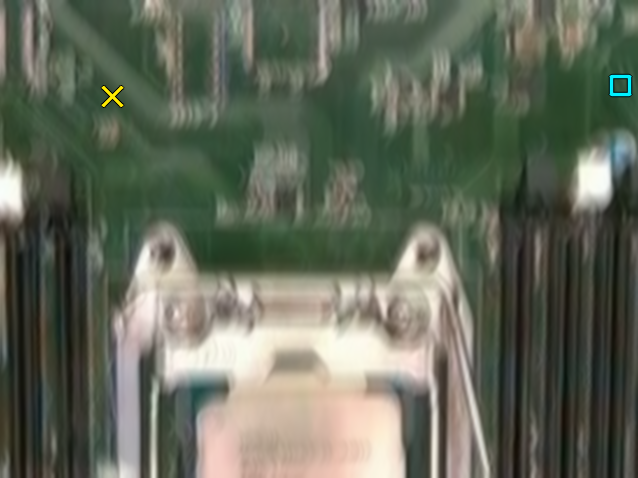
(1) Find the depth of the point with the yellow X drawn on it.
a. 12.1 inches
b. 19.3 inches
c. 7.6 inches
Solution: c
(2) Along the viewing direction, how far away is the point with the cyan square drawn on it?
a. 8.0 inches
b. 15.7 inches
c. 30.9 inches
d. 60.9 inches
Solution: a
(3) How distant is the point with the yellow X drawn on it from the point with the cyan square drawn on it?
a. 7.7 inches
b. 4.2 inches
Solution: b
